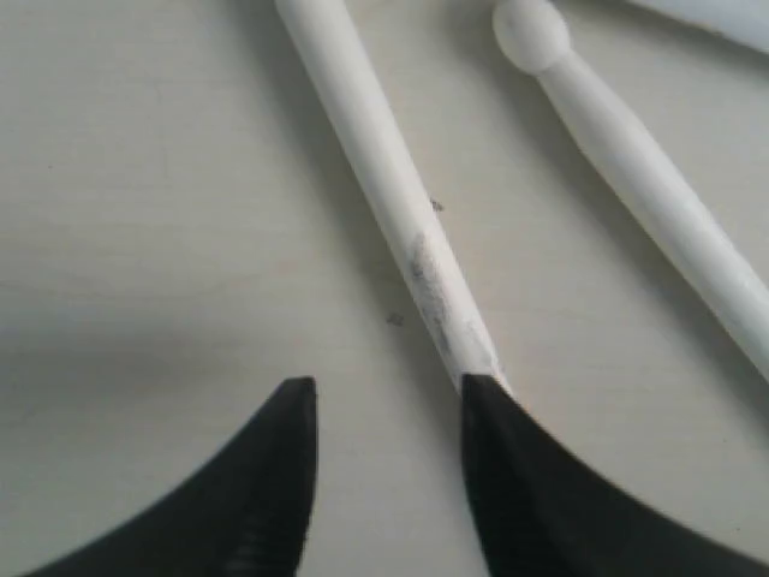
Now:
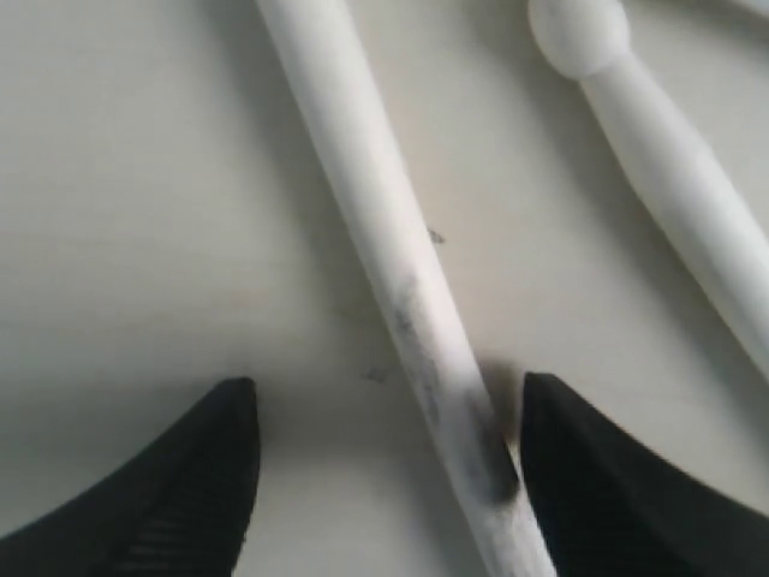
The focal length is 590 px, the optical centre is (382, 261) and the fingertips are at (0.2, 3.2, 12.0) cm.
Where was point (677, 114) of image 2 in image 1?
[611, 96]
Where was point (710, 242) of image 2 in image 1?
[646, 192]
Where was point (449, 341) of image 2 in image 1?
[452, 284]
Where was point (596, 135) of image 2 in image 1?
[553, 116]
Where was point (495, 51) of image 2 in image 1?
[471, 57]
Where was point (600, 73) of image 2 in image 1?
[550, 69]
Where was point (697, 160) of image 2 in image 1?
[630, 130]
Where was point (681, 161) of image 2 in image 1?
[618, 132]
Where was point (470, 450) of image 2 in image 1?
[473, 366]
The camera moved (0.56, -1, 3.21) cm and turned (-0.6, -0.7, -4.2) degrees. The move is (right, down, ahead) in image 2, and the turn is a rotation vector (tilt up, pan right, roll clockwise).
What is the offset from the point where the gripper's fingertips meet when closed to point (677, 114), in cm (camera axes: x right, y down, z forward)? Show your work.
Match in image 1: (611, 96)
Lens distortion: small
With the camera's turn undone = (611, 96) rotated by (0.6, 0.7, 4.2) degrees = (632, 106)
Parallax in x = 632 − 677 = -45 px
Pixels from centre = 632 − 382 = 250 px
Depth = (focal length × move right − pixels from centre × move ahead) ÷ parallax = (590 × 0.56 − 250 × 3.21) ÷ (-45) = (330.4 − 802.5) ÷ (-45) = -472.1 ÷ (-45) = 10.5 cm
Right of the camera = (x − centre x) × depth ÷ focal length = (677 − 382) × 10.5 ÷ 590 = 5.2 cm
Down from the camera = (y − centre y) × depth ÷ focal length = (114 − 261) × 10.5 ÷ 590 = -2.6 cm
From the fingertips = (right, down, depth) − fingertips = (5.2, -2.6, 10.5) − (0.2, 3.2, 12.0) = (5.0, -5.8, -1.5) cm
If I closed now, would that point be between the fingertips? no
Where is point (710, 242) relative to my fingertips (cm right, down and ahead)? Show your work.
Match in image 1: (646, 192)
Lens distortion: small
With the camera's turn undone = (646, 192) rotated by (0.6, 0.7, 4.2) degrees = (660, 205)
Parallax in x = 660 − 710 = -50 px
Pixels from centre = 660 − 382 = 278 px
Depth = (focal length × move right − pixels from centre × move ahead) ÷ parallax = (590 × 0.56 − 278 × 3.21) ÷ (-50) = (330.4 − 892.38) ÷ (-50) = -561.98 ÷ (-50) = 11.2 cm
Right of the camera = (x − centre x) × depth ÷ focal length = (710 − 382) × 11.2 ÷ 590 = 6.2 cm
Down from the camera = (y − centre y) × depth ÷ focal length = (242 − 261) × 11.2 ÷ 590 = -0.4 cm
From the fingertips = (right, down, depth) − fingertips = (6.2, -0.4, 11.2) − (0.2, 3.2, 12.0) = (6.0, -3.6, -0.8) cm
If I closed now, would that point be between the fingertips? no
